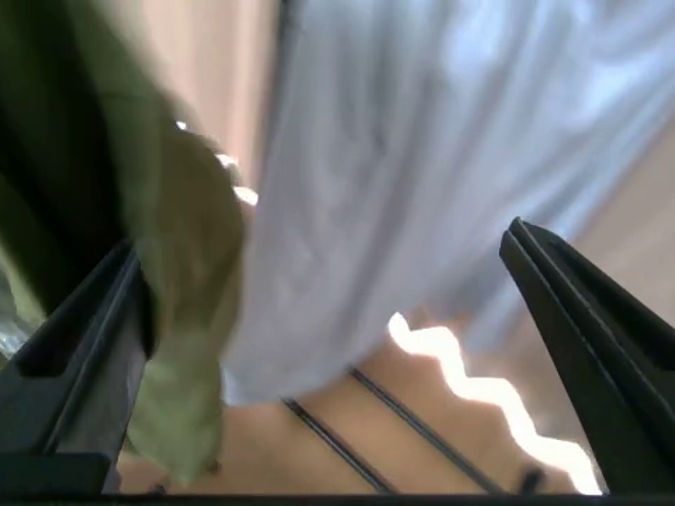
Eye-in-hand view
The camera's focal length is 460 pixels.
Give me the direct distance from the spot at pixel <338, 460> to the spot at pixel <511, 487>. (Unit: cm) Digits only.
37.0
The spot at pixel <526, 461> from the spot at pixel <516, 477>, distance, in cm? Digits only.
4.2
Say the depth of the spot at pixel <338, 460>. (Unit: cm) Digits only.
95.2
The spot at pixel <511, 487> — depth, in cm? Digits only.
98.7
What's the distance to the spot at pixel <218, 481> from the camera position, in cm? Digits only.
88.2
